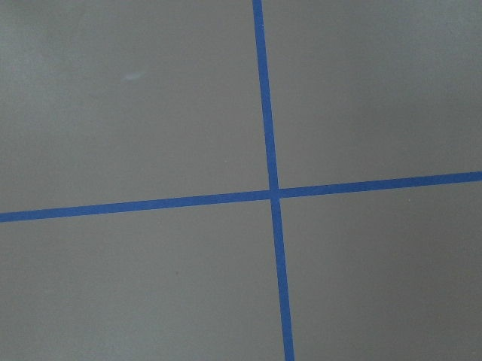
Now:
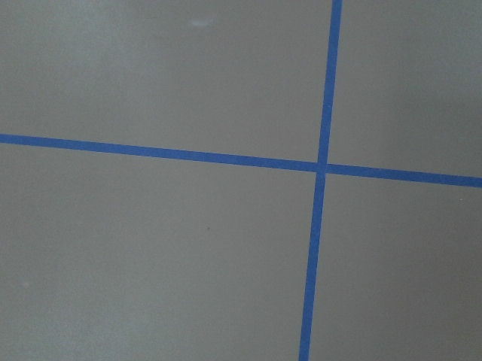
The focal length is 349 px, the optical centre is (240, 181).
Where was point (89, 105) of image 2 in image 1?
[39, 174]
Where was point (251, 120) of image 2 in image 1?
[199, 161]
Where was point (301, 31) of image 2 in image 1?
[231, 68]
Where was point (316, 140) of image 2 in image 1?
[264, 168]
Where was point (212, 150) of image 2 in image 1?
[167, 196]
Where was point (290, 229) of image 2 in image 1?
[255, 258]
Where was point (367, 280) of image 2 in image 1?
[337, 293]
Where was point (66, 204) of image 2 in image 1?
[33, 275]
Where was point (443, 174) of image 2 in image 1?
[388, 180]
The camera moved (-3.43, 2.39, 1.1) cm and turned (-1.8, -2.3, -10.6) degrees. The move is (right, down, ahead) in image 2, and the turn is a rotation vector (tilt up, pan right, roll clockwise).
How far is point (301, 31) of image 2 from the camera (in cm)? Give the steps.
Match in image 1: (231, 68)
Lens distortion: small
Corrected for the turn = (231, 68) rotated by (1.8, 2.3, 10.6) degrees = (267, 57)
Parallax in x = 267 - 301 = -34 px
Pixels from centre = 267 - 240 = 27 px
Depth = (focal length · move right - pixels from centre · move ahead) / parallax = (349 · (-3.43) - 27 · 1.1) / (-34) = (-1197.07 - 29.7) / (-34) = -1226.77 / (-34) = 36.1 cm
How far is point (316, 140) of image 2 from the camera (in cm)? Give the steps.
Match in image 1: (264, 168)
Lens distortion: small
Corrected for the turn = (264, 168) rotated by (1.8, 2.3, 10.6) degrees = (281, 163)
Parallax in x = 281 - 316 = -35 px
Pixels from centre = 281 - 240 = 41 px
Depth = (focal length · move right - pixels from centre · move ahead) / parallax = (349 · (-3.43) - 41 · 1.1) / (-35) = (-1197.07 - 45.1) / (-35) = -1242.17 / (-35) = 35.5 cm
